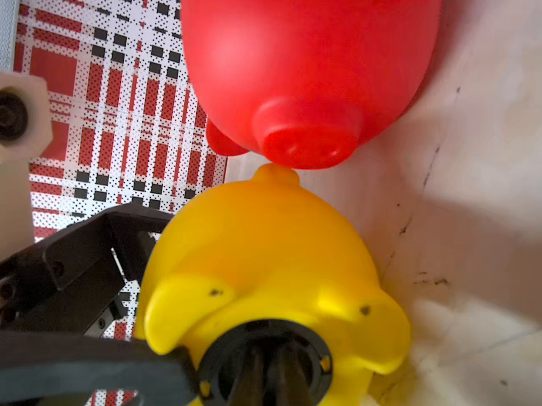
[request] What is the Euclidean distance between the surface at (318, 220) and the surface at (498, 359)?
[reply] 6.4cm
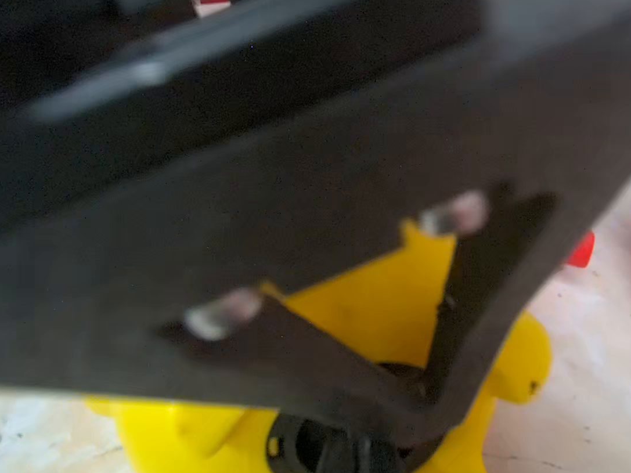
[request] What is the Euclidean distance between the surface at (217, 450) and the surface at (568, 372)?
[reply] 16.0cm
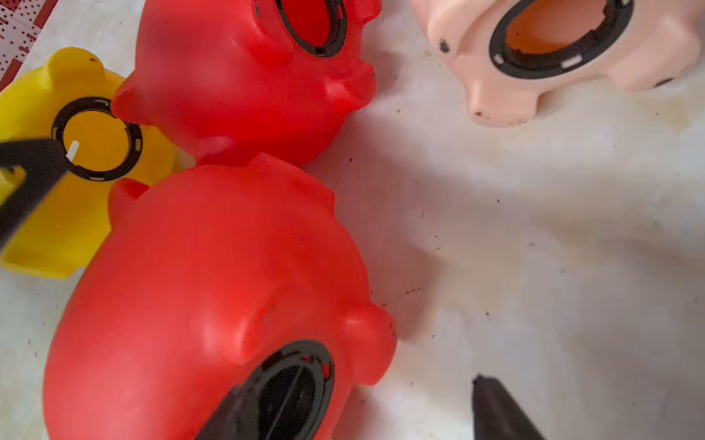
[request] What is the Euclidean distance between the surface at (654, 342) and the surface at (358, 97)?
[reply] 14.2cm
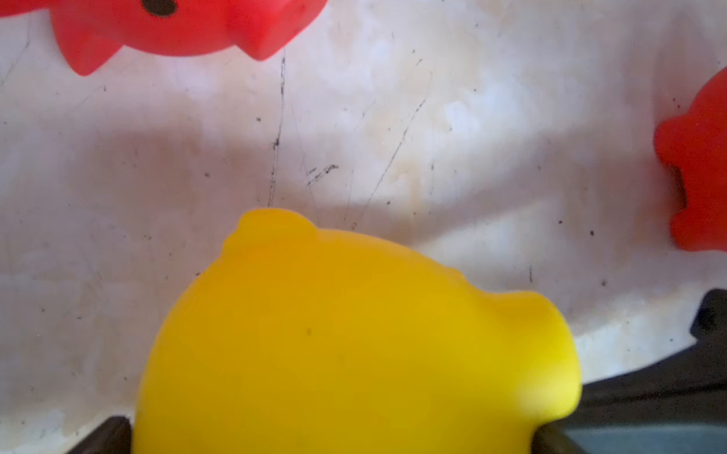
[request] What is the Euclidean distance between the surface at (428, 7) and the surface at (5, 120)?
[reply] 18.0cm
